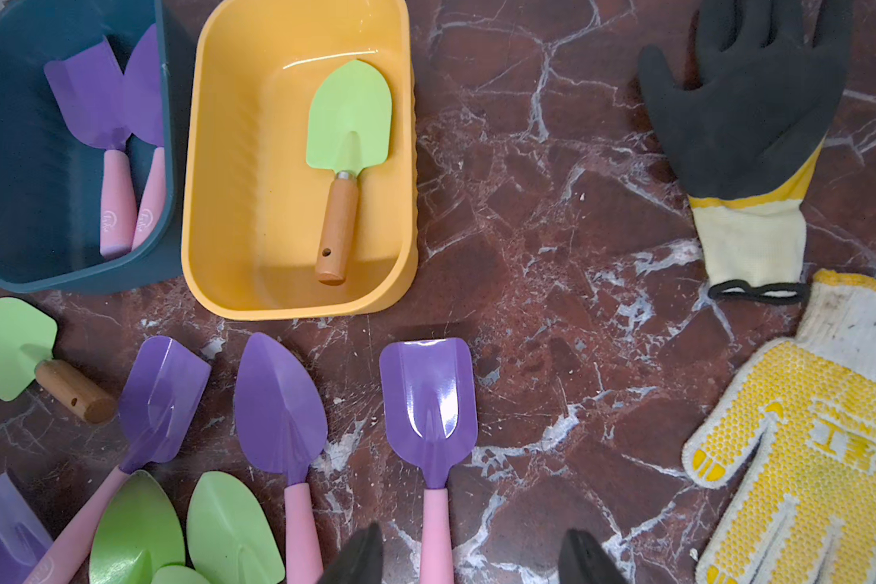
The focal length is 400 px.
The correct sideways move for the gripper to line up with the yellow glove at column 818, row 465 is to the right.
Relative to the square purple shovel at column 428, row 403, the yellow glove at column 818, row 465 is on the right in the image.
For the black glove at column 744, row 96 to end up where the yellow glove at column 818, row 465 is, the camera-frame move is 3.5 centimetres right, 23.9 centimetres down and 2.1 centimetres back.
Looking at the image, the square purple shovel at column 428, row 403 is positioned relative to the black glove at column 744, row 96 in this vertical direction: down.
